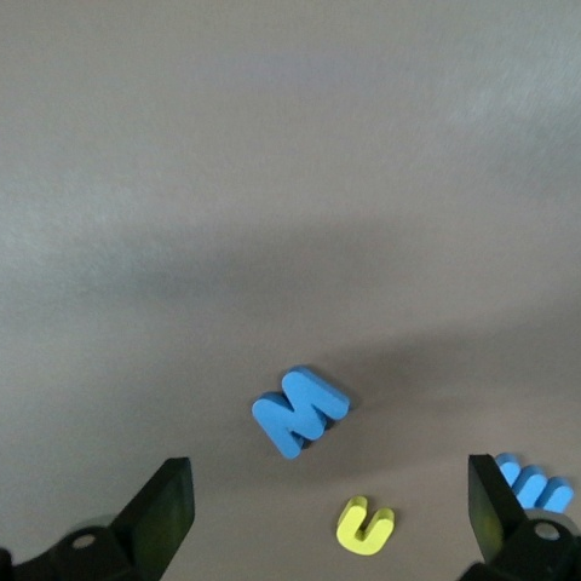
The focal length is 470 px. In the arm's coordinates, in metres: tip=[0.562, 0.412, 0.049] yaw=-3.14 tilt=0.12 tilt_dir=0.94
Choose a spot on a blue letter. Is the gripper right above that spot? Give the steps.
Blue letter: at (300, 409)
Where the gripper would land: (343, 406)
Error right in the picture ≈ -0.019 m
Error up in the picture ≈ -0.002 m
Picture right, in the arm's axes = (cos(yaw), sin(yaw)) = (cos(-3.14), sin(-3.14)) = (-1.000, -0.002)
Picture up, in the arm's axes = (-sin(yaw), cos(yaw)) = (0.002, -1.000)
Move = error right · picture right + error up · picture up = -0.019 · (-1.000, -0.002) + (-0.002) · (0.002, -1.000) = (0.019, 0.002) m
Goal = tip + move = (0.562, 0.412) + (0.019, 0.002) = (0.581, 0.414) m
Length of the move = √(0.019² + 0.002²) = 0.019 m
Lined up (within 0.02 m)? 0.019 < 0.02, so yes
